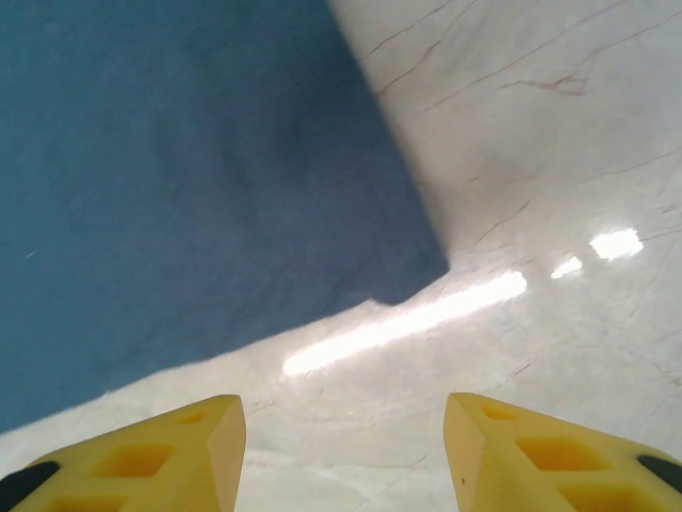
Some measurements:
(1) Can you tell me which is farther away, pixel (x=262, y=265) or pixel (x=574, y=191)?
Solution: Pixel (x=262, y=265)
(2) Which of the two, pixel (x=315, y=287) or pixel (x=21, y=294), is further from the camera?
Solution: Pixel (x=21, y=294)
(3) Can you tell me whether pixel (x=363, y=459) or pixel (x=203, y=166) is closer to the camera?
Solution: Pixel (x=203, y=166)
